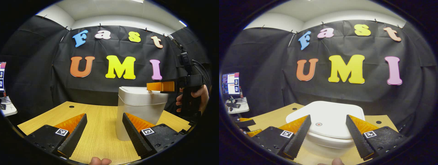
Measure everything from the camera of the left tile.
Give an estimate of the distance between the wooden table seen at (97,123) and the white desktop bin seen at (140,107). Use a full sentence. The 3D distance between the wooden table seen at (97,123) and the white desktop bin seen at (140,107) comes to 30 centimetres.
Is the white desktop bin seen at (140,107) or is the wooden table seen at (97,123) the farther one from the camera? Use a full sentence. Between the wooden table seen at (97,123) and the white desktop bin seen at (140,107), the one that lies farther from the camera is the wooden table.
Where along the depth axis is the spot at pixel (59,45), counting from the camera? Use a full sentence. The distance from the camera to the spot at pixel (59,45) is 70 centimetres.
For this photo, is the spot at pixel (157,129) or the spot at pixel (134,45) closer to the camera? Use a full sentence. Comparing the spot at pixel (157,129) and the spot at pixel (134,45), the smaller distance from the camera belongs to the spot at pixel (157,129).
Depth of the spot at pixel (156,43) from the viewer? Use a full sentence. The estimated depth of the spot at pixel (156,43) from the camera is 74 centimetres.
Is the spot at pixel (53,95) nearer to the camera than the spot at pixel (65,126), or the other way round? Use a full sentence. Of the spot at pixel (65,126) and the spot at pixel (53,95), the one in front from the camera's view is the spot at pixel (65,126).
